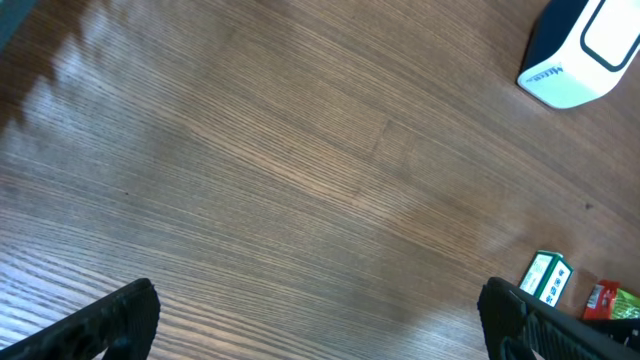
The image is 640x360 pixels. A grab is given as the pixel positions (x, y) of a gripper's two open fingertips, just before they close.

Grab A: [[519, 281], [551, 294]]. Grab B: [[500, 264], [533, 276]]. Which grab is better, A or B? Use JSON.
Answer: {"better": "A", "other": "finger_hits_object"}

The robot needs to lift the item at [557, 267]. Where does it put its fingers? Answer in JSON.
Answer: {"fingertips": [[533, 310], [552, 239]]}

